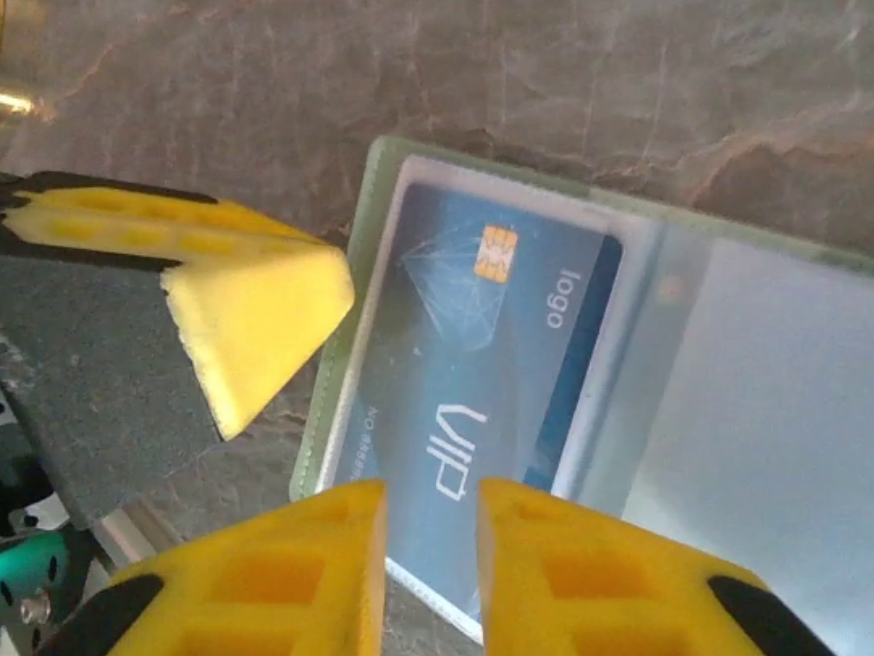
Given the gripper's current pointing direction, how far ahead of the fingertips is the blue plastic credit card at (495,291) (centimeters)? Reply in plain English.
Depth-wise, along the approach, the blue plastic credit card at (495,291) lies in front of the fingers by 4.9cm.
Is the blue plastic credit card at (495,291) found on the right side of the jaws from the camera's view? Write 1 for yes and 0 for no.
1
